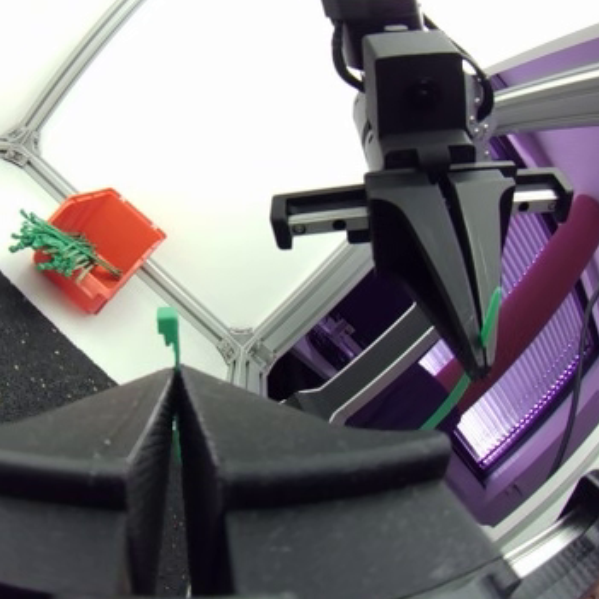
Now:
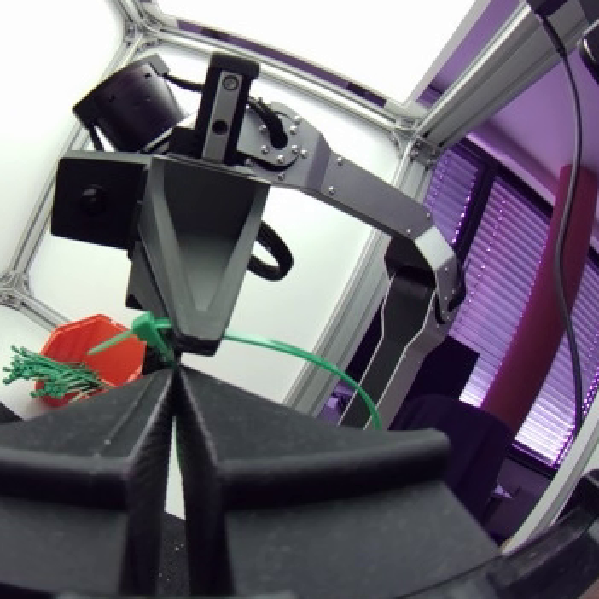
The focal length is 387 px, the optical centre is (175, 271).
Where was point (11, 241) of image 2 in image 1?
[28, 97]
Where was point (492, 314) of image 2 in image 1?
hidden
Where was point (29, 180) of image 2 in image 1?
[63, 37]
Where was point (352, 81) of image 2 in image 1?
hidden
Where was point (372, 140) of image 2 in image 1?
hidden
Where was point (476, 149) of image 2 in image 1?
[504, 138]
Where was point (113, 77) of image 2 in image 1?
out of view
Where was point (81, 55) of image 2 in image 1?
out of view
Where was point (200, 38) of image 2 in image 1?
out of view
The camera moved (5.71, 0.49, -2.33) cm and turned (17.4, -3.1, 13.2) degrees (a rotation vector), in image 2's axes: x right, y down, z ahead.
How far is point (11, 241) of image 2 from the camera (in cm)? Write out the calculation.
Same point in image 1: (28, 97)
Lens distortion: too large to triangulate
Depth by eye ≈ 86.7 cm
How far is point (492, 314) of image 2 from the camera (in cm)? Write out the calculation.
Same point in image 1: hidden, so can't triangulate
Depth by eye ≈ 207.3 cm
